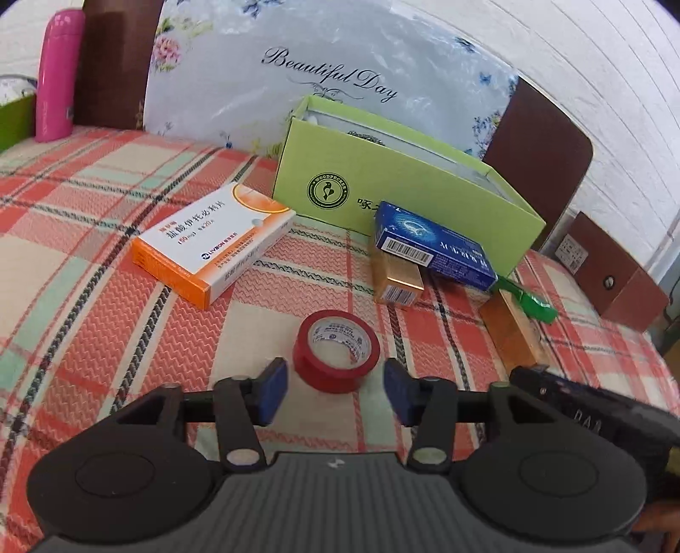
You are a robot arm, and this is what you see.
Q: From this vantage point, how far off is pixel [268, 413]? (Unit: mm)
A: approx. 101 mm
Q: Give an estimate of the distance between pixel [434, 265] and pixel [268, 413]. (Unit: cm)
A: approx. 18 cm
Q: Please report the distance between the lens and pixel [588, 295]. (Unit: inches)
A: approx. 16 in
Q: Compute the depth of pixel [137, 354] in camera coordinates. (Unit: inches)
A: approx. 5 in
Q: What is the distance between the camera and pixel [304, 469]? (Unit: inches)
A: approx. 2 in
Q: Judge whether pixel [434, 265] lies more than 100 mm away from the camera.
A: yes
